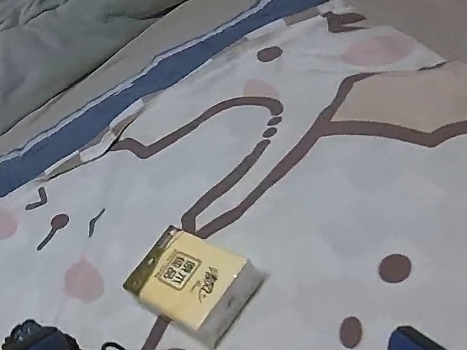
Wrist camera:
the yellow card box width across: 0.051 m
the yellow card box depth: 0.284 m
